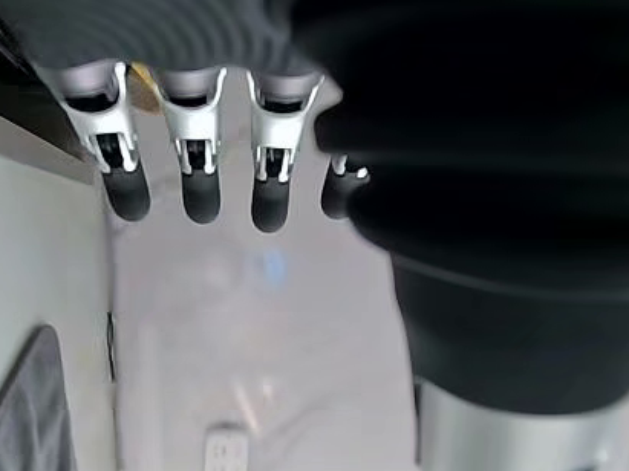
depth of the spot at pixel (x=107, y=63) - 10.9 cm.
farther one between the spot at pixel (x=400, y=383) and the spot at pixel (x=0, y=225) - The spot at pixel (x=400, y=383).
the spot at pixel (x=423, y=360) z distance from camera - 6.5 cm.
